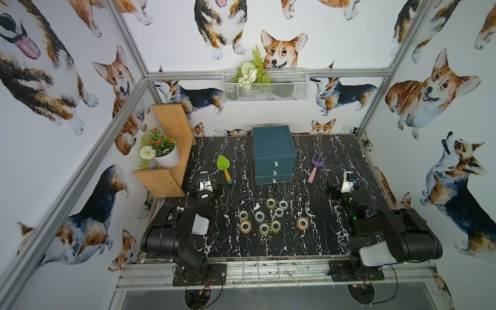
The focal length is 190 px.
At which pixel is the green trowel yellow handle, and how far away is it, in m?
(223, 163), 1.100 m
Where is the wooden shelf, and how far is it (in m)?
(178, 125), 1.073 m
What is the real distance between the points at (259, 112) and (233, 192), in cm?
48.8
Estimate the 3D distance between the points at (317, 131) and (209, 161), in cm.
71.4
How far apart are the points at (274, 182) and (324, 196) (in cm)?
25.8
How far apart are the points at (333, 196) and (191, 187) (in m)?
0.620
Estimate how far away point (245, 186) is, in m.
1.007
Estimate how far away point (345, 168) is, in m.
1.081
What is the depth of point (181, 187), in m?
0.931
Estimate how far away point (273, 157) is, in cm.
84.9
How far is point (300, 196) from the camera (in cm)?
97.0
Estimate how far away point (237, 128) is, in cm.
123.1
